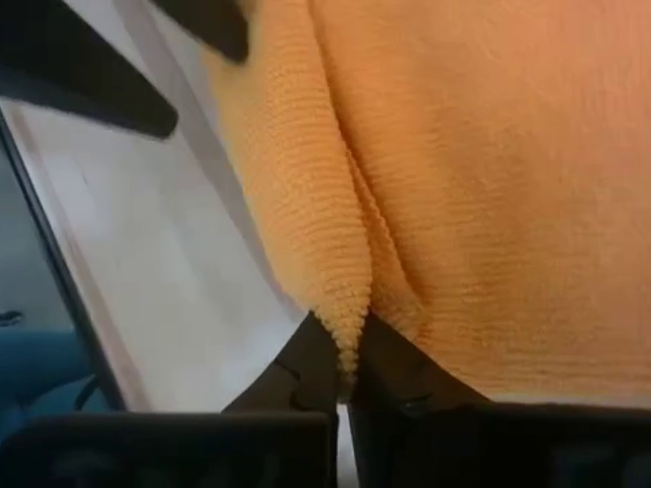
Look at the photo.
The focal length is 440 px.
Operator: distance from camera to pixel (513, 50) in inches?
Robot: 3.8 inches
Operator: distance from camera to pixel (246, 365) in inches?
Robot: 6.4 inches
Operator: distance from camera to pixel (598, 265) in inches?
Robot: 3.8 inches
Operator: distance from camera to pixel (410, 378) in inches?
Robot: 2.7 inches
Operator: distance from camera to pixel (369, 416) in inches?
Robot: 2.9 inches
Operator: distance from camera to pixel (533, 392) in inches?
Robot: 4.2 inches
